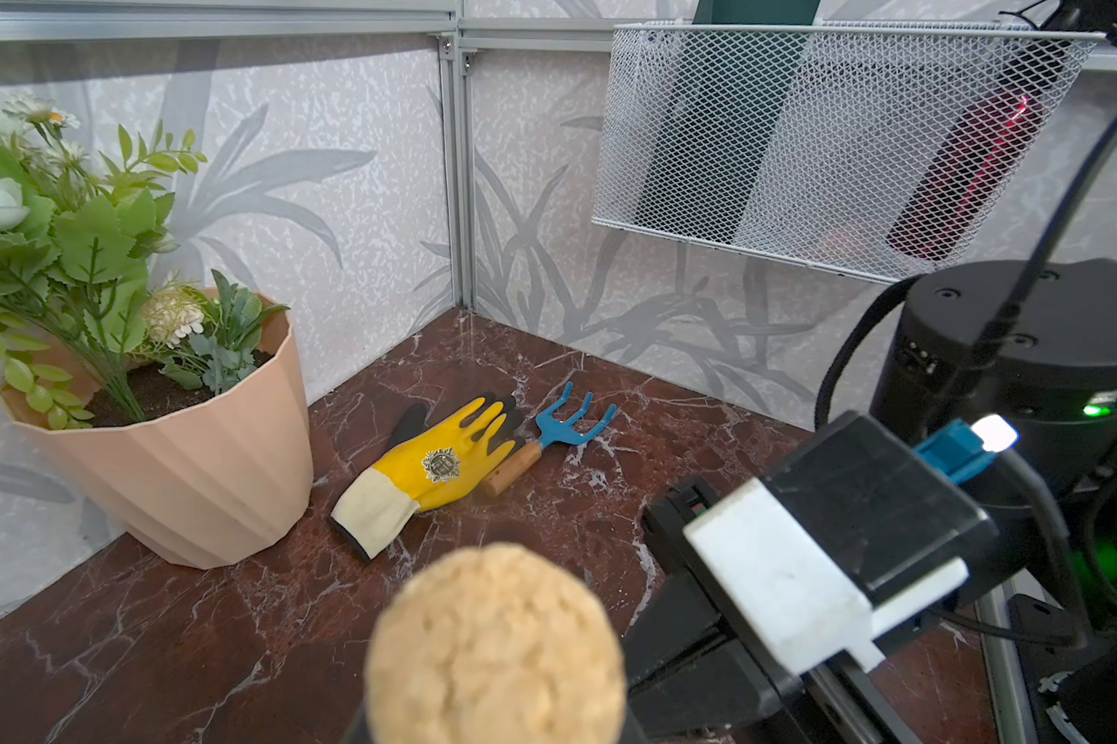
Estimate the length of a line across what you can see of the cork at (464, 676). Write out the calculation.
True size ≈ 3.9 cm
Edges: (364, 676), (625, 676)
Apparent size = 625 - 364 = 261 px
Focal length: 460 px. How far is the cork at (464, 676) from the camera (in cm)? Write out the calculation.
Distance from the camera = focal length * true size / apparent size = 460 * 3.9 / 261 = 6.9 cm
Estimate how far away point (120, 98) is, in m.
0.38
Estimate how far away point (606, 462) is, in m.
0.53
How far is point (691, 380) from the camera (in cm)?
71.3
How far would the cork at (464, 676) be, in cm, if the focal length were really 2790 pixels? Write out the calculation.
Distance from the camera = focal length * true size / apparent size = 2790 * 3.9 / 261 = 41.7 cm
